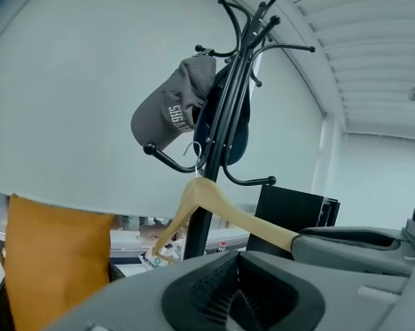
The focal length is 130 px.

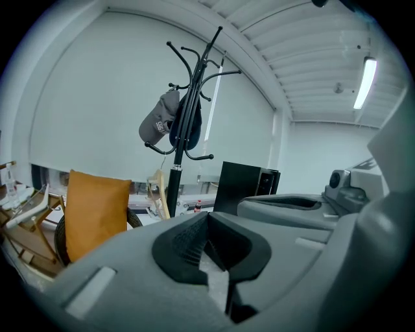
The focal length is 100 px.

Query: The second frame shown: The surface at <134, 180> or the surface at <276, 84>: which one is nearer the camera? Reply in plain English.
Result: Comparing how far the surface at <134, 180> and the surface at <276, 84> are from the camera, the nearer is the surface at <134, 180>.
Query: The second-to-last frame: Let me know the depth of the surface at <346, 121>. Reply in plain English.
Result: The camera is separated from the surface at <346, 121> by 1.84 m.
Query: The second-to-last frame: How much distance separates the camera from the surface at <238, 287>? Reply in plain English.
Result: The depth of the surface at <238, 287> is 0.08 m.
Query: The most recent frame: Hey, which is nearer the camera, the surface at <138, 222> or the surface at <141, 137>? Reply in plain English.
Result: Between the surface at <138, 222> and the surface at <141, 137>, the lens is nearest to the surface at <141, 137>.
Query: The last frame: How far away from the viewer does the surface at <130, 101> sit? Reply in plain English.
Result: The camera sees the surface at <130, 101> at a depth of 0.56 m.
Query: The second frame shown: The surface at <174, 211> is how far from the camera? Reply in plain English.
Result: Looking through the camera, the surface at <174, 211> is about 0.42 m away.
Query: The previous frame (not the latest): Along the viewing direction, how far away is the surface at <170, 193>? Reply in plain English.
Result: Seen from the camera, the surface at <170, 193> lies at a depth of 0.70 m.
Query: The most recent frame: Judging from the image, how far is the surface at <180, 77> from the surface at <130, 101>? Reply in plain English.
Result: The vector from the surface at <180, 77> to the surface at <130, 101> has a length of 0.51 m.
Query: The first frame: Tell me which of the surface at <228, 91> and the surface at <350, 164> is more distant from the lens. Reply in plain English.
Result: In terms of distance to the camera, between the surface at <228, 91> and the surface at <350, 164> the larger belongs to the surface at <350, 164>.
